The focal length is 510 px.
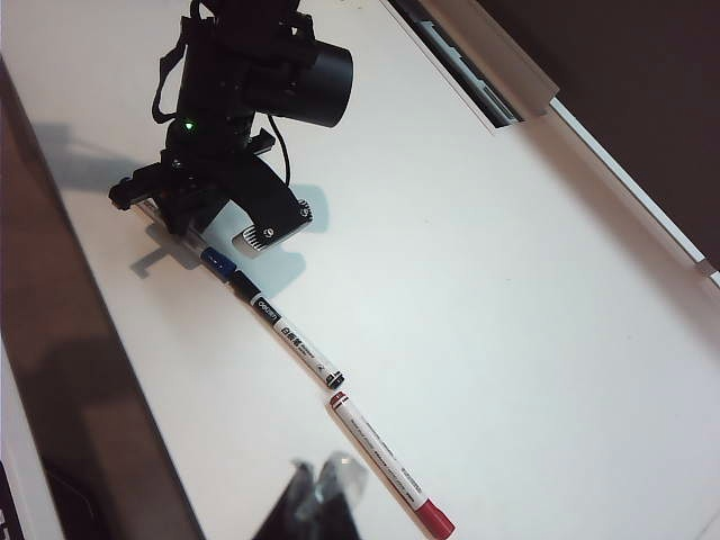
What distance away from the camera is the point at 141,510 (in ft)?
3.320

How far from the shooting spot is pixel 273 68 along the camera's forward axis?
0.360 meters

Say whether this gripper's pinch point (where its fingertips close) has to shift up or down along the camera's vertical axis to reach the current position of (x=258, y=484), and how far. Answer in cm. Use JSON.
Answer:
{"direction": "down", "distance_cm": 13.3}

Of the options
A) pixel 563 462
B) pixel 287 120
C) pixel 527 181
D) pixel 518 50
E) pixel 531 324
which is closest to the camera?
pixel 563 462

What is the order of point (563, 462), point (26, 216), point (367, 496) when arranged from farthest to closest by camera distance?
point (26, 216), point (563, 462), point (367, 496)

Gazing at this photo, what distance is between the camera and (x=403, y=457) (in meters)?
0.450

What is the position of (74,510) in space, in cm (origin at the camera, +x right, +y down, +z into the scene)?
(-51.2, 42.4, 89.9)

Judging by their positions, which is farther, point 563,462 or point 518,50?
point 518,50

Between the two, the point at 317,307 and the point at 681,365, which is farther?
the point at 681,365

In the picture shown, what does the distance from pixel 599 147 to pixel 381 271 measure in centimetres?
47.2

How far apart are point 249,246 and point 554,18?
2.030 feet

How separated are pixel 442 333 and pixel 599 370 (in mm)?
187

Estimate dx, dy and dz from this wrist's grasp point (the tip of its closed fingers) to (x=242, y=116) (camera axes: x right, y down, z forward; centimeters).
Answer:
(-8.5, -15.3, 29.4)

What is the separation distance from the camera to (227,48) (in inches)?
13.59

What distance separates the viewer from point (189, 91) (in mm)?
376

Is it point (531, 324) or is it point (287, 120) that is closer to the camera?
point (531, 324)

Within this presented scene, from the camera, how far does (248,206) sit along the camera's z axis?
0.400 m

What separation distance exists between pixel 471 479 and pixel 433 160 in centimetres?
39.6

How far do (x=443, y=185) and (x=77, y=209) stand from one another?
413 millimetres

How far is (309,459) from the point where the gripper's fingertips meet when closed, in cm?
35.3

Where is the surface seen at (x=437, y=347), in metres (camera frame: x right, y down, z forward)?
(0.072, 0.080, 0.522)

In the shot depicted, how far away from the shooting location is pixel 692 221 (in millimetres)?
696

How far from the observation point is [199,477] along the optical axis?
0.394m

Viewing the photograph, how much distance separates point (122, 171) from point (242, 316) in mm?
202

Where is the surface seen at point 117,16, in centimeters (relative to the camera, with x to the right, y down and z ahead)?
(-31.2, -31.6, 64.3)

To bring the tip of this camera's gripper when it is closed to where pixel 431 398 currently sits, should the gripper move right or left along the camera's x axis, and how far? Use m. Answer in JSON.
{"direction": "right", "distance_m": 0.071}

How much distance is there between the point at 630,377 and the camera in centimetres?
57.6
